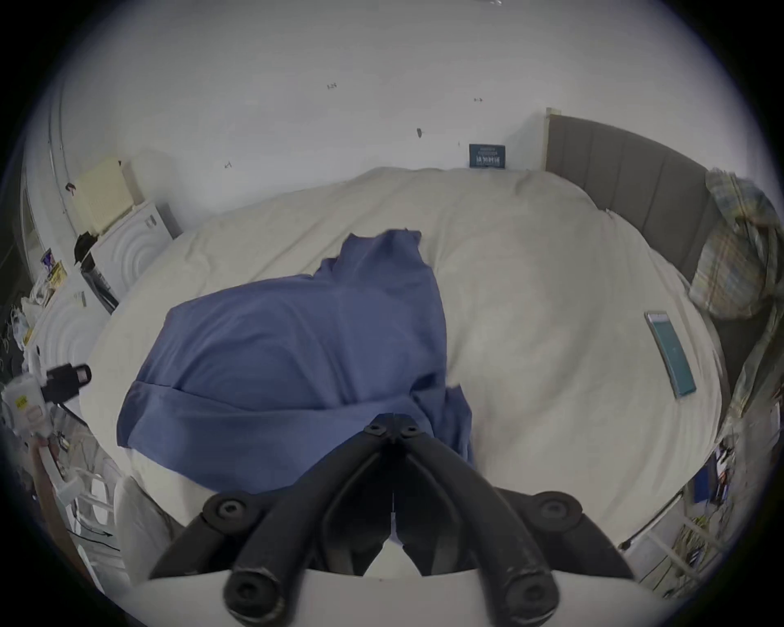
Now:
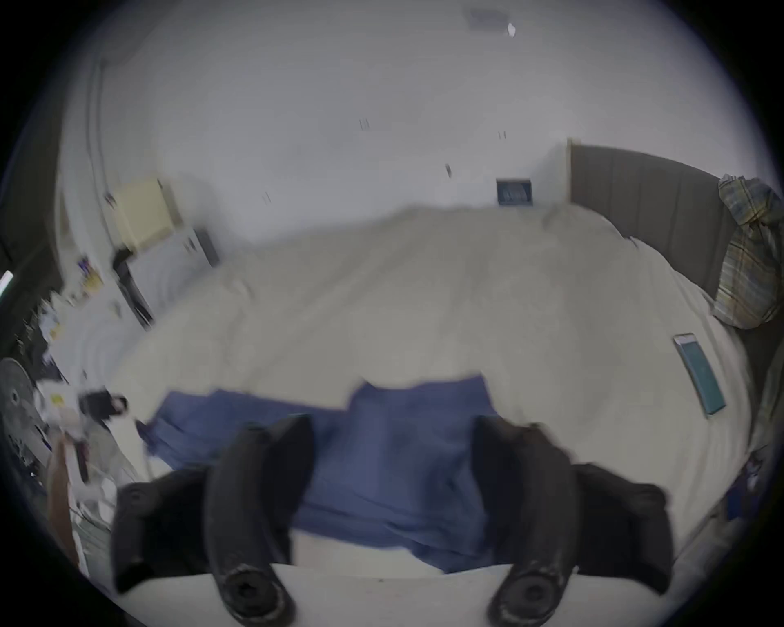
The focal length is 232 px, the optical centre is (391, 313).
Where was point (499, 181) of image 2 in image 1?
[472, 146]
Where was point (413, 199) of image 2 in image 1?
[381, 161]
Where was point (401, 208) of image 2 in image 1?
[368, 170]
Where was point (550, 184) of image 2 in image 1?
[525, 151]
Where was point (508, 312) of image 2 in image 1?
[474, 276]
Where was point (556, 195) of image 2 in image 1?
[531, 162]
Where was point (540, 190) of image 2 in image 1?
[514, 157]
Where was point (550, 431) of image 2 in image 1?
[517, 401]
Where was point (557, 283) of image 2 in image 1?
[526, 249]
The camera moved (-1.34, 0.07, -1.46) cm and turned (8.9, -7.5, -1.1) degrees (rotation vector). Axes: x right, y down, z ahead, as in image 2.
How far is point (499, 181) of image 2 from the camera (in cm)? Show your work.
In image 1: (472, 146)
Lens distortion: too large to triangulate
Depth by eye ≈ 89.9 cm
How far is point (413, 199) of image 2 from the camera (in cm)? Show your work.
In image 1: (381, 161)
Lens distortion: too large to triangulate
Depth by eye ≈ 102.3 cm
